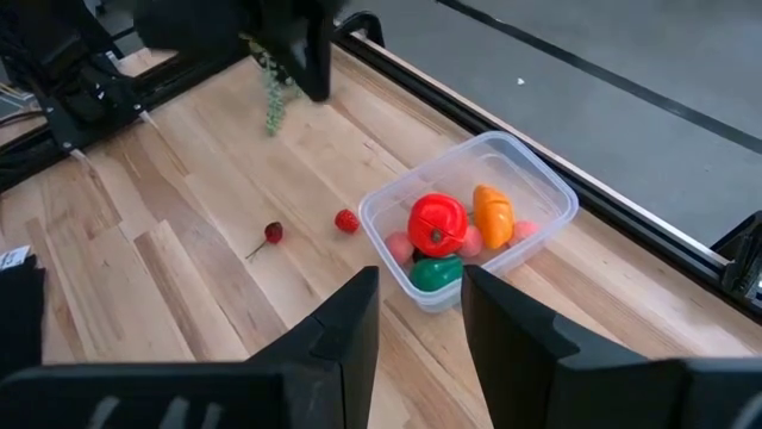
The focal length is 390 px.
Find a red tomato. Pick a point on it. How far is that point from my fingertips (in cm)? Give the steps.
Where the fingertips would meet: at (426, 281), depth ≈ 10.9 cm
Red tomato: at (437, 224), depth ≈ 35.4 cm
Forward = object depth - fingertip depth = 35.4 - 10.9 = 24.5 cm
Right of the fingertips ≈ 3.4 cm
Down from the fingertips ≈ -1.0 cm
Distance = sqrt(forward^2 + right^2 + down^2) = sqrt(24.5^2 + 3.4^2 + (-1.0)^2) = 24.8 cm
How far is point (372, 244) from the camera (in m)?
0.433
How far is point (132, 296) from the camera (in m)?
0.430
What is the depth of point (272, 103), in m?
0.568
